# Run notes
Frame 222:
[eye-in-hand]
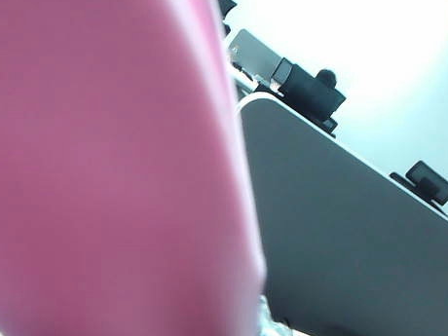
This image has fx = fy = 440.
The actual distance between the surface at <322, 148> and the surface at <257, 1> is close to 13 feet.
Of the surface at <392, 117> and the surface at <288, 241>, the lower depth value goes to the surface at <288, 241>.
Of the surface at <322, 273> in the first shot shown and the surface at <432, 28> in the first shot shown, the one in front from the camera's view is the surface at <322, 273> in the first shot shown.
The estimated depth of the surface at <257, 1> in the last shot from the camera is 14 feet.
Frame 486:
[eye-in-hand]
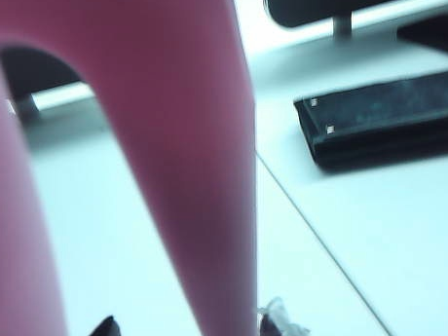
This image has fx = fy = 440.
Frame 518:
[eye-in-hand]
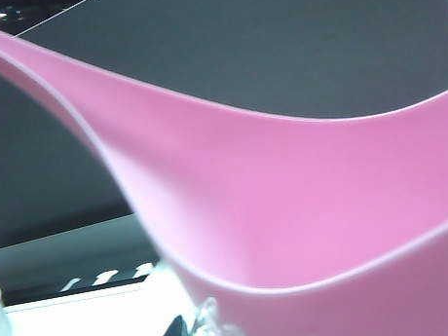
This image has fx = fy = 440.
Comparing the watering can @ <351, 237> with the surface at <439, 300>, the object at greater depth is the watering can @ <351, 237>.
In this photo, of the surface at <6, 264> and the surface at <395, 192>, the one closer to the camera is the surface at <395, 192>.
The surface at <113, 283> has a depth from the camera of 2 feet.
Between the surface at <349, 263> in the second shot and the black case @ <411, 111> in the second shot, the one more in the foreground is the surface at <349, 263> in the second shot.
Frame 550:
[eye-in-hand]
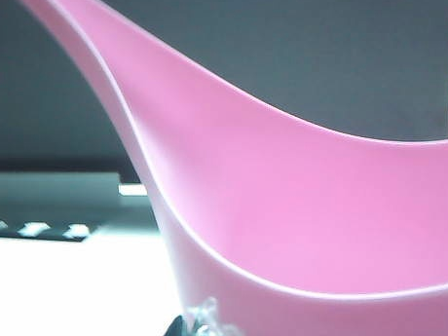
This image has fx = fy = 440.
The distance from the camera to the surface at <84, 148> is 2 feet.
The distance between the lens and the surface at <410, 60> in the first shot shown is 14 feet.
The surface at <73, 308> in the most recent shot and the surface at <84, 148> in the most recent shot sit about 1 foot from each other.
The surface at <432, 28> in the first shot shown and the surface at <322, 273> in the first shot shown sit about 13 feet from each other.
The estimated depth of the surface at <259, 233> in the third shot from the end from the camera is 1 foot.
